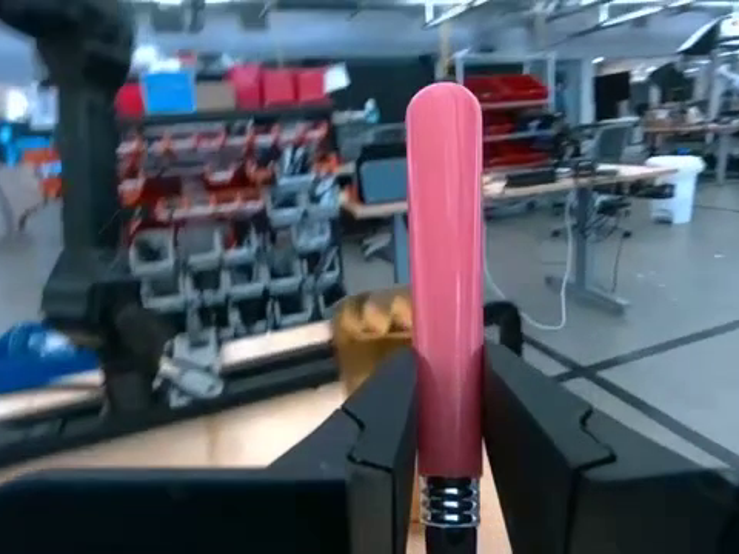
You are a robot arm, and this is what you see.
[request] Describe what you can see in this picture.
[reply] A black gripper holds an object with a glossy pink handle above a light work surface, with a blurry workshop of bins, shelves, desks and a grey floor behind it.
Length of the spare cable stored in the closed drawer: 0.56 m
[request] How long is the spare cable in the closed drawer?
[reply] 0.56 m
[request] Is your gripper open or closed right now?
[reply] It is closed around a pink-handled object.
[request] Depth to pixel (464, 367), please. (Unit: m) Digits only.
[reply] 0.10
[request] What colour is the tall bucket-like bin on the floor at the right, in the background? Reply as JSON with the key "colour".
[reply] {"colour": "white"}
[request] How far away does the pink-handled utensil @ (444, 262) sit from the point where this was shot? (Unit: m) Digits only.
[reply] 0.10
